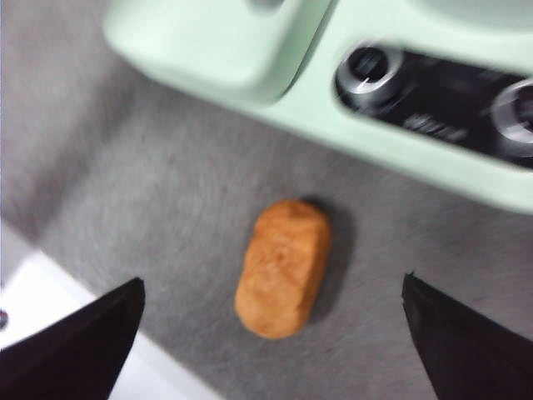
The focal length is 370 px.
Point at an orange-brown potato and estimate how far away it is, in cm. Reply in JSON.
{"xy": [287, 250], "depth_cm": 23.6}
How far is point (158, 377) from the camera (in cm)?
30.7
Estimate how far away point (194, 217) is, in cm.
32.3
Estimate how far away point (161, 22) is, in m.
0.271
